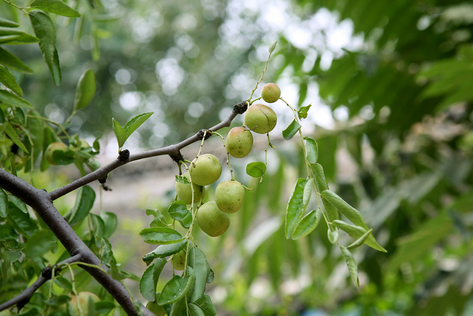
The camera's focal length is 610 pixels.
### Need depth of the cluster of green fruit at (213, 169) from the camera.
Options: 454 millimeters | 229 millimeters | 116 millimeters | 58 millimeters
454 millimeters

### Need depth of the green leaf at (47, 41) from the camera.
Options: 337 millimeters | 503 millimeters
503 millimeters

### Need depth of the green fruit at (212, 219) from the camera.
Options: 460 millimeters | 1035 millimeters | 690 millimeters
460 millimeters

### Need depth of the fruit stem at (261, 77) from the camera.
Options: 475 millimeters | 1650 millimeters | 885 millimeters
475 millimeters

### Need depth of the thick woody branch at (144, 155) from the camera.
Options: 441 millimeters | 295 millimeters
441 millimeters

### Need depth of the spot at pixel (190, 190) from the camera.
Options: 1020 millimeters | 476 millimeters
476 millimeters

